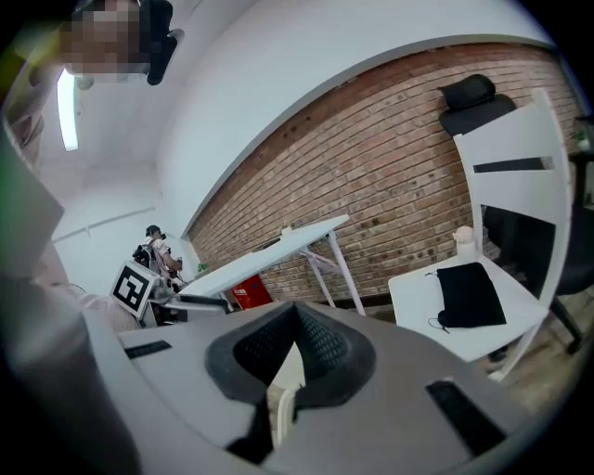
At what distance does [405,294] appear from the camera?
377 mm

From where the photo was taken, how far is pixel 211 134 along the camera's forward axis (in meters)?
0.951

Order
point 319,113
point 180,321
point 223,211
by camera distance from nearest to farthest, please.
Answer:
point 180,321, point 319,113, point 223,211

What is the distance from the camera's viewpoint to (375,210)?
727 millimetres

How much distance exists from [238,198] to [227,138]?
517 mm

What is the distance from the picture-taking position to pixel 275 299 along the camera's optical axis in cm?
138.5

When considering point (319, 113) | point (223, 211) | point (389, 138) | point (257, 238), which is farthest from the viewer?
point (223, 211)

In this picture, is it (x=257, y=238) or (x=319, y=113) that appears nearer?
(x=319, y=113)

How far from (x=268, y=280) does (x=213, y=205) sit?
1038mm

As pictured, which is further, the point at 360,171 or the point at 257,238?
the point at 257,238

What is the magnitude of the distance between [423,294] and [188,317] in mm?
583

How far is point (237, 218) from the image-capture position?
1284 millimetres

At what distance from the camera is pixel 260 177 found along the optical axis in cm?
102.1

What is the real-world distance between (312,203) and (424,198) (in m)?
0.658

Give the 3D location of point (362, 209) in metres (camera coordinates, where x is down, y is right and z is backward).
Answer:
(-0.149, 0.372, -0.761)

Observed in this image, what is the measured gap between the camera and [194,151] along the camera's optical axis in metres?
1.120

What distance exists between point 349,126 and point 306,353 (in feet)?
3.067

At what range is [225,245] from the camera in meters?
1.534

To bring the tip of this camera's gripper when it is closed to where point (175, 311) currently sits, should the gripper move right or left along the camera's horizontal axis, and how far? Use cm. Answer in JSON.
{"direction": "left", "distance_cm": 17.4}

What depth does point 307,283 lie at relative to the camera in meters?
1.119

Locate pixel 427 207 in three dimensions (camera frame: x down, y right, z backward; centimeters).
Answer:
(-14.8, 69.2, -58.4)

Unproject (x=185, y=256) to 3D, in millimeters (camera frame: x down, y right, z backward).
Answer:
(369, -1924, -1996)

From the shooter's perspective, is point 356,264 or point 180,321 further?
point 356,264

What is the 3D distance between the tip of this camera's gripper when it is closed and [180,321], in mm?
192

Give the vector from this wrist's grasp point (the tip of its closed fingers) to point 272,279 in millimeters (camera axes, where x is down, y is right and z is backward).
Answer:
(382, -241, -1203)

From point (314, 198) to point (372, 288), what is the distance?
2.405ft

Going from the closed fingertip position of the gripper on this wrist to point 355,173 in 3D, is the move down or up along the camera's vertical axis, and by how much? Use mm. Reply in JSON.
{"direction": "up", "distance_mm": 401}
